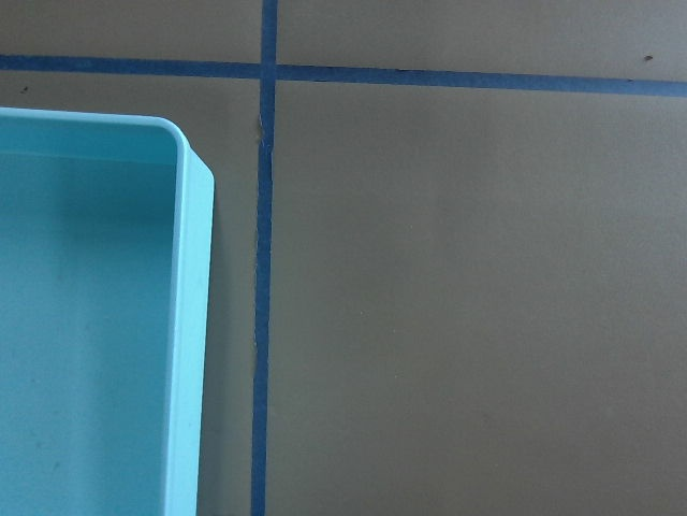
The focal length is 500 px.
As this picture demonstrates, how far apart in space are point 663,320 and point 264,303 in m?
0.282

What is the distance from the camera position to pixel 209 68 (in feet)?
1.082

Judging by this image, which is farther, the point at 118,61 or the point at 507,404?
the point at 507,404

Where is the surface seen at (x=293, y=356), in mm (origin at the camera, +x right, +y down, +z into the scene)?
(-35, 69, 343)

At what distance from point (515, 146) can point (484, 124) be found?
0.027 metres

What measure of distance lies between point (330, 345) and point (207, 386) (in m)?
0.089

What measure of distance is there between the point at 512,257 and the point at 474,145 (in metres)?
0.081

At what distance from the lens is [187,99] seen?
330 mm

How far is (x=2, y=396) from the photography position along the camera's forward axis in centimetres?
33.3

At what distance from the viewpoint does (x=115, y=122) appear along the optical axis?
230mm

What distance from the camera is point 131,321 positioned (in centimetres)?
33.4

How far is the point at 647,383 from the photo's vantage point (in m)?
0.354

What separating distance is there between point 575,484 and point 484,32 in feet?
1.060

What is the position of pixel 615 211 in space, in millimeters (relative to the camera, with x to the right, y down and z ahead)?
(189, -31, 346)

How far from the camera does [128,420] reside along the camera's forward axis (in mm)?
337

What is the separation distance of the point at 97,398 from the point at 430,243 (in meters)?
0.250

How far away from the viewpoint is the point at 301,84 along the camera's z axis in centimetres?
33.3

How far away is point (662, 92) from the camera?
34.3cm

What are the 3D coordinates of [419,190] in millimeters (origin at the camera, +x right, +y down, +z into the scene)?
(51, -45, 340)

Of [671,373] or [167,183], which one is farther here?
[671,373]

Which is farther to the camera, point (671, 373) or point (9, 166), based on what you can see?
point (671, 373)
